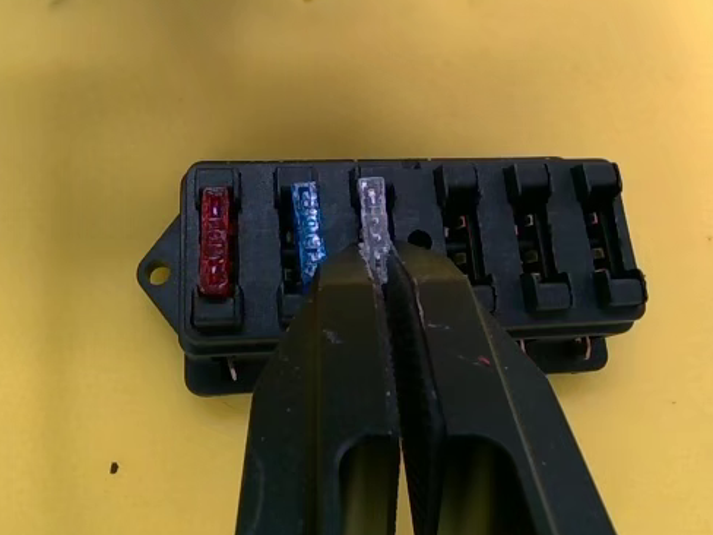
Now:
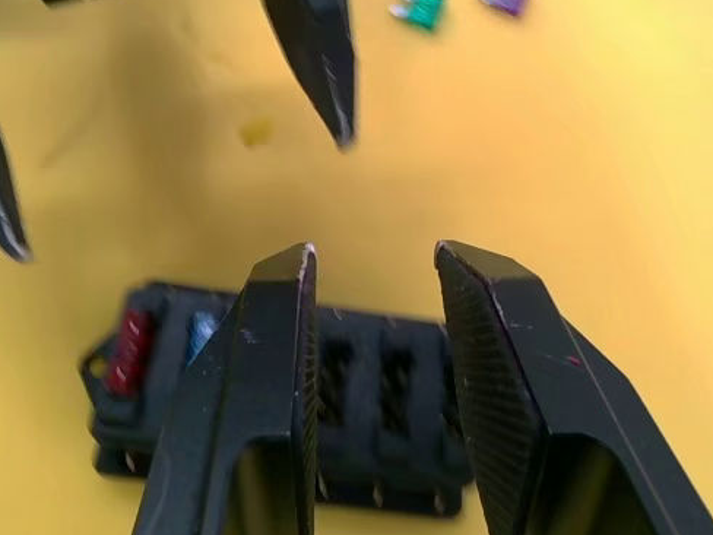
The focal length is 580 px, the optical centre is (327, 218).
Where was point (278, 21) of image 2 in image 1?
out of view
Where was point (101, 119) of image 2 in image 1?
out of view
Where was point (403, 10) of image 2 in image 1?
out of view
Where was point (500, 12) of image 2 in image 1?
out of view
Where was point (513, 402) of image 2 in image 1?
on the gripper
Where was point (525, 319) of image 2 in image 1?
on the gripper
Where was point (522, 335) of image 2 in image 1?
on the gripper
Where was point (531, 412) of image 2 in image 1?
on the gripper
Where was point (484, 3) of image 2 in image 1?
out of view
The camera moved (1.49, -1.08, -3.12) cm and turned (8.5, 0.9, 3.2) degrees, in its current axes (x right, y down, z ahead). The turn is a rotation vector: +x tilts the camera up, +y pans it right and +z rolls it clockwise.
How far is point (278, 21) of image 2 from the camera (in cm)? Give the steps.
In image 1: out of view, so can't triangulate
Depth ~ 14.8 cm
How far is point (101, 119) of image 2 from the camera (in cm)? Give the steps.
In image 1: out of view, so can't triangulate
Depth ~ 18.7 cm
